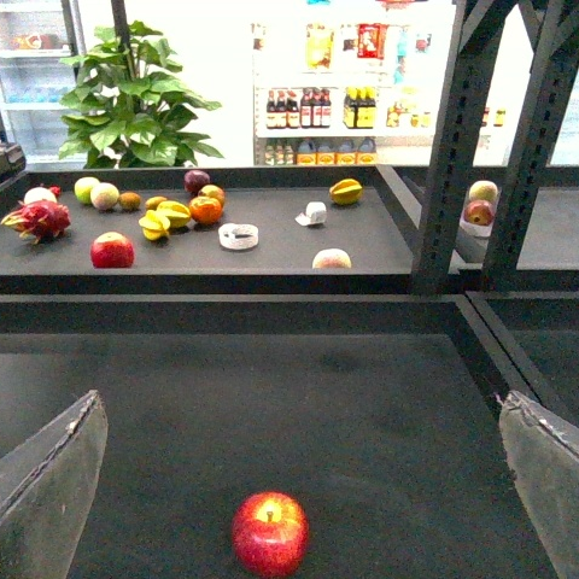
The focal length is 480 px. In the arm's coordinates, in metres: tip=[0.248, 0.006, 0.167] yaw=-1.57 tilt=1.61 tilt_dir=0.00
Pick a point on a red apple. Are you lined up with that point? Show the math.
Red apple: pixel (269, 533)
Going straight down, the gripper lands: below the image
Gap right in the image ≈ -0.002 m
Gap up in the image ≈ 0.221 m
Image right, in the arm's axes = (cos(yaw), sin(yaw)) = (cos(-1.57), sin(-1.57)) = (0.001, -1.000)
Image up, in the arm's axes = (-sin(yaw), cos(yaw)) = (1.000, 0.001)
Move = gap right × image right + gap up × image up = -0.002 × (0.001, -1.000) + 0.221 × (1.000, 0.001) = (0.221, 0.002) m
New position = tip + move = (0.248, 0.006) + (0.221, 0.002) = (0.469, 0.008) m
Length of the move = √(0.221² + 0.002²) = 0.221 m
Lined up (within 0.02 m)? 0.221 ≥ 0.02, so no
